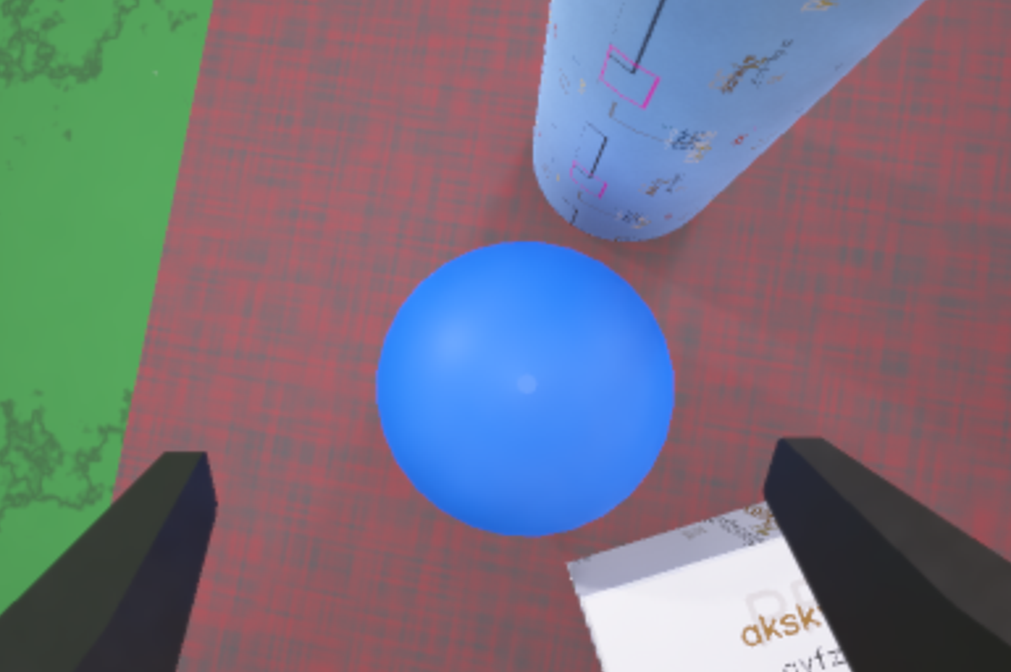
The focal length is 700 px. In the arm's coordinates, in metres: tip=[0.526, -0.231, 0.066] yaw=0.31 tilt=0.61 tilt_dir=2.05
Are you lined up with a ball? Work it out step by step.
Ball: at (526, 389)
Spot straight below the gripper: (495, 449)
Error right in the picture ≈ 0.007 m
Error up in the picture ≈ 0.011 m
Picture right, in the arm's axes = (cos(yaw), sin(yaw)) = (cos(0.31), sin(0.31)) = (0.952, 0.305)
Picture up, in the arm's axes = (-sin(yaw), cos(yaw)) = (-0.305, 0.952)
Move = error right × picture right + error up × picture up = 0.007 × (0.952, 0.305) + 0.011 × (-0.305, 0.952) = (0.003, 0.013) m
Goal = tip + move = (0.526, -0.231) + (0.003, 0.013) = (0.529, -0.218) m
Length of the move = √(0.003² + 0.013²) = 0.013 m
Lined up (within 0.02 m)? 0.013 < 0.02, so yes
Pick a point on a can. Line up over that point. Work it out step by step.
Can: at (728, 17)
Spot straight below the gripper: (495, 449)
Error right in the picture ≈ 0.030 m
Error up in the picture ≈ 0.054 m
Picture right, in the arm's axes = (cos(yaw), sin(yaw)) = (cos(0.31), sin(0.31)) = (0.952, 0.305)
Picture up, in the arm's axes = (-sin(yaw), cos(yaw)) = (-0.305, 0.952)
Move = error right × picture right + error up × picture up = 0.030 × (0.952, 0.305) + 0.054 × (-0.305, 0.952) = (0.012, 0.061) m
Goal = tip + move = (0.526, -0.231) + (0.012, 0.061) = (0.538, -0.170) m
Length of the move = √(0.012² + 0.061²) = 0.062 m
Lined up before the move (within 0.02 m)? 0.062 ≥ 0.02, so no
